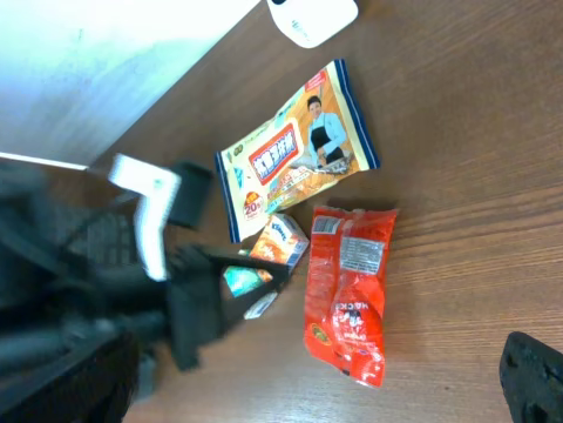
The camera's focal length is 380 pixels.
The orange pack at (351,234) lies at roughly 37 cm from the camera.
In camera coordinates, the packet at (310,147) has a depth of 42 cm.
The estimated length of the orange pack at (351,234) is 16 cm.
